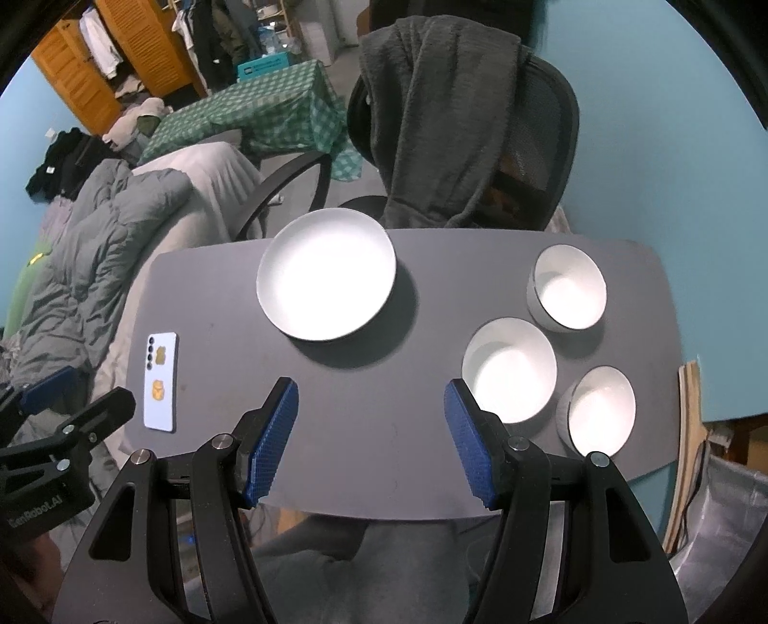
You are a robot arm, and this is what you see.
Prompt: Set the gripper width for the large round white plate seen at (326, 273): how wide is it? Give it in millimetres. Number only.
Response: 166

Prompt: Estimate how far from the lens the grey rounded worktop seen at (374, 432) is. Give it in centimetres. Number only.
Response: 31.2

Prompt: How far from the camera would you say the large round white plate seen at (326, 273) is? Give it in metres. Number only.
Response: 0.353

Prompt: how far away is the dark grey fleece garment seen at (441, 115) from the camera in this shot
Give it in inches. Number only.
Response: 15.6

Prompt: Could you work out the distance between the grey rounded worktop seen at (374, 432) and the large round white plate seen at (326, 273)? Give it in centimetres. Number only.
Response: 19.2

